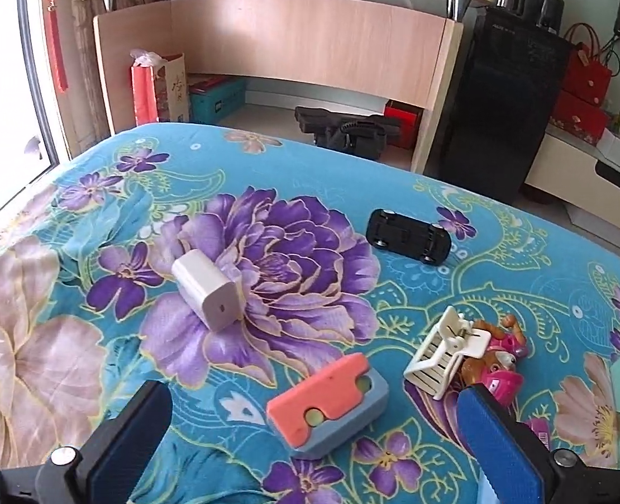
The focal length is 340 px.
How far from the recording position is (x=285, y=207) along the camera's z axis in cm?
32.8

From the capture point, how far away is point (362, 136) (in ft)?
3.60

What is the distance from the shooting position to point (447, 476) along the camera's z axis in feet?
0.53

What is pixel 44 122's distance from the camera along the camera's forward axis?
1083 millimetres

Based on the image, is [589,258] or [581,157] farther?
[581,157]

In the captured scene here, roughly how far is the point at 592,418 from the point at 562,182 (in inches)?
48.36

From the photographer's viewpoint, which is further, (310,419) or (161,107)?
(161,107)

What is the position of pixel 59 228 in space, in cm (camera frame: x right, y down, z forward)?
(-24.7, -2.9, 27.4)

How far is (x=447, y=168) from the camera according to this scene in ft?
3.93

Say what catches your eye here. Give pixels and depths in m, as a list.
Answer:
- orange-and-blue case (328, 406): 0.174 m
- white charger (205, 291): 0.204 m
- white clip (440, 353): 0.192 m
- black toy car (409, 236): 0.285 m

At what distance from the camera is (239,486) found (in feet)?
0.49

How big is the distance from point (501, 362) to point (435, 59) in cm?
126.4

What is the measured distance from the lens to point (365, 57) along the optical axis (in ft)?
3.90

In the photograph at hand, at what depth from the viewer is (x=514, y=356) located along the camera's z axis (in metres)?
0.19

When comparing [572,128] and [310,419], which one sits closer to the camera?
[310,419]

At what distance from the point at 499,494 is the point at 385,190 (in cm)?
32.4

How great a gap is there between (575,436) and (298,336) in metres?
0.23

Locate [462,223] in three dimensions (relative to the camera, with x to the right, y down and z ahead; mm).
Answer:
(156, -32, 329)
